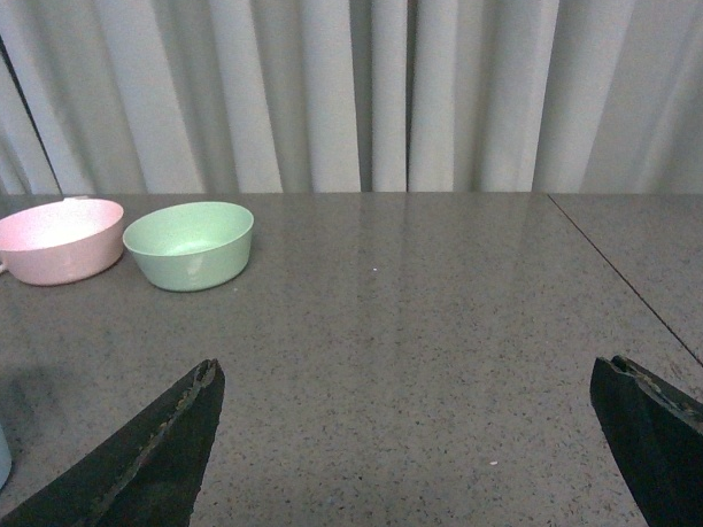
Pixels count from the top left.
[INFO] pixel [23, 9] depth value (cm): 54.5
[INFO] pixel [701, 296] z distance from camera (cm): 40.8
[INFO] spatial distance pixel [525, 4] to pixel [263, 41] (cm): 31.8
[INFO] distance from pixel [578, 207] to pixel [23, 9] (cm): 72.2
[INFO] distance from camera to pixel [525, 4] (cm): 52.6
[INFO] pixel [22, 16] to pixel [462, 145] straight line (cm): 57.1
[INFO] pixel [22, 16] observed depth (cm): 54.7
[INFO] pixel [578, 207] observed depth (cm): 58.9
